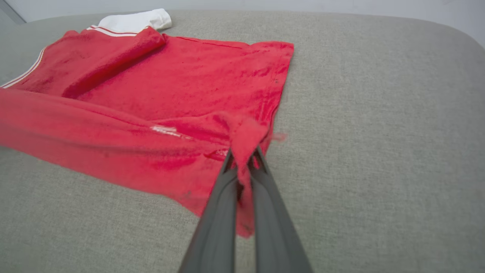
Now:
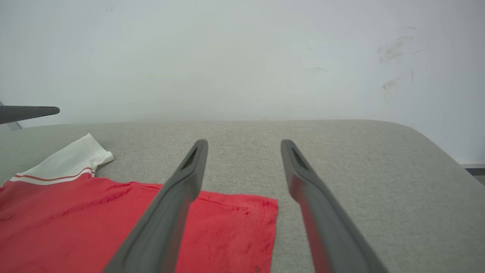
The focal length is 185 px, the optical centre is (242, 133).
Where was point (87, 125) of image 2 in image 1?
[93, 14]
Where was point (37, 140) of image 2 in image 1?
[46, 30]
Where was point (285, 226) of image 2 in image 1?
[301, 108]
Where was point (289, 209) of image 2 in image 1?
[307, 94]
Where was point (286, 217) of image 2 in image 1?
[303, 101]
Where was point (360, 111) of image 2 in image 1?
[408, 13]
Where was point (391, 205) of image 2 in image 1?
[421, 101]
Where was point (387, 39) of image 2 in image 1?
out of view
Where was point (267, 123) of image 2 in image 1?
[294, 12]
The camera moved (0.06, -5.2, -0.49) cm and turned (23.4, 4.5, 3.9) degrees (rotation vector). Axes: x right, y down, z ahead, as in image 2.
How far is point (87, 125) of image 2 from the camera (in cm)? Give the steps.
In image 1: (93, 14)
Lens distortion: too large to triangulate
Estimated depth ~ 47.8 cm
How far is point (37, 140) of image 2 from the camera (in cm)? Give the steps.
In image 1: (46, 30)
Lens distortion: too large to triangulate
Estimated depth ~ 41.5 cm
